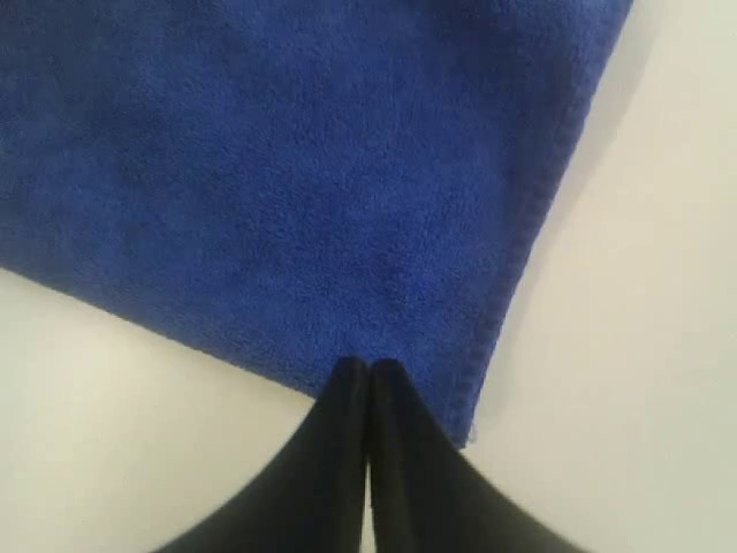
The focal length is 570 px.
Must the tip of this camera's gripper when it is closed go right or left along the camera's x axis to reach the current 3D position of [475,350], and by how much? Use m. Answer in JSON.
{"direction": "right", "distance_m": 0.030}

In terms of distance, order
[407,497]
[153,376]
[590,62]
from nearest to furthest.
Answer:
[407,497], [590,62], [153,376]

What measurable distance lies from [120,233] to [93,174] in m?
0.02

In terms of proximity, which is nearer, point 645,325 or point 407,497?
point 407,497

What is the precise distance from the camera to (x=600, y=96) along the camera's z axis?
0.15 m

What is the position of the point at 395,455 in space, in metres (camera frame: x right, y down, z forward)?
(0.004, 0.029, 0.080)

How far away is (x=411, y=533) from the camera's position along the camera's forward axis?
0.200 feet

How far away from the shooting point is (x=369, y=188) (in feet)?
0.53

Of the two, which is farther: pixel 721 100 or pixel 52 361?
pixel 52 361

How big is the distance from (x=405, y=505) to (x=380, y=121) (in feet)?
0.38

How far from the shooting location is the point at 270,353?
0.17 m

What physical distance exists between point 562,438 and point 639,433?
0.02 m

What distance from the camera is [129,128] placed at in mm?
172

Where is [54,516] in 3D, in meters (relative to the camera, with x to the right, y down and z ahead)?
(-0.104, 0.088, 0.191)

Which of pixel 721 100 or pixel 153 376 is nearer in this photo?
pixel 721 100

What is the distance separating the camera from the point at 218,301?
0.17 meters

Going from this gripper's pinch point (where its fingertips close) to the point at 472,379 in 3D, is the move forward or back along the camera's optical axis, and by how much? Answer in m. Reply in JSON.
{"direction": "forward", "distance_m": 0.036}

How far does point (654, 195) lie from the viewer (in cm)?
15.5

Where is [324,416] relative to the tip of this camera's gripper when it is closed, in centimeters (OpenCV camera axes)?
(-0.6, -0.6, -2.9)

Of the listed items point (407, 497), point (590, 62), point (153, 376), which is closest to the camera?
point (407, 497)

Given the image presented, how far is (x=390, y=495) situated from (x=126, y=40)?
153 millimetres

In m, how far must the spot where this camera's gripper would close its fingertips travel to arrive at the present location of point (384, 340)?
0.04

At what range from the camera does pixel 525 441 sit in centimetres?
16.6

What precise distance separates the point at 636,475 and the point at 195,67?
0.564ft

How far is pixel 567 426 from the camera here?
164mm

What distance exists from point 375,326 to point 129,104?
3.89 inches

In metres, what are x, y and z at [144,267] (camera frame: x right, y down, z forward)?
(-0.067, 0.004, 0.172)
